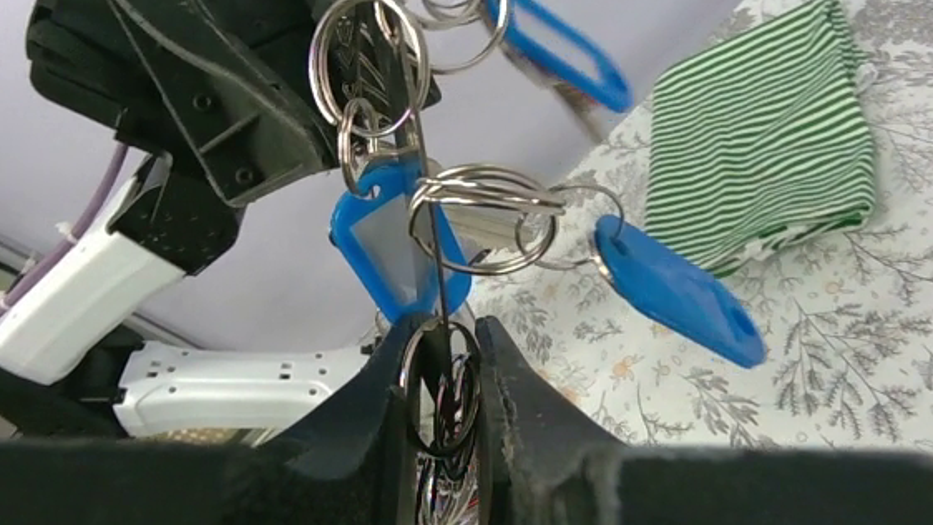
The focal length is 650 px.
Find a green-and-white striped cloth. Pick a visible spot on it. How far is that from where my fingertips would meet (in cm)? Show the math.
Where the fingertips would meet: pixel (451, 328), depth ≈ 14.9 cm
Green-and-white striped cloth: pixel (764, 152), depth ≈ 55.3 cm
Ahead = object depth − fingertip depth = 55.3 − 14.9 = 40.4 cm
Right of the fingertips ≈ 26.6 cm
Down from the fingertips ≈ -10.0 cm
Total distance = √(ahead² + right² + down²) = √(40.4² + 26.6² + (-10.0)²) = 49.4 cm
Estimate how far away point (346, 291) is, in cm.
84.4
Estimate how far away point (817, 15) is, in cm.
57.9
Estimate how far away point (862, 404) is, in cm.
39.9
